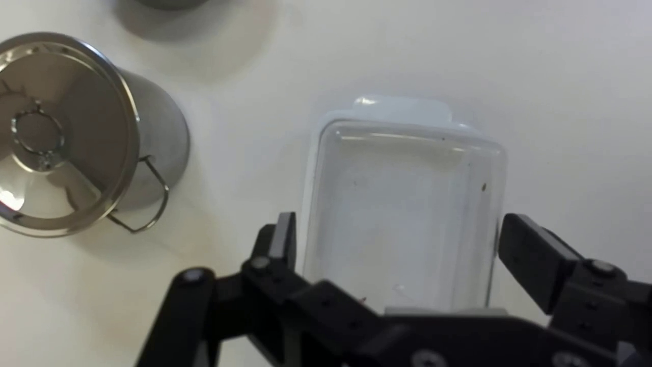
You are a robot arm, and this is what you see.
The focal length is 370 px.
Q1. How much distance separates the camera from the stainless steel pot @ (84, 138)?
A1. 18.8 centimetres

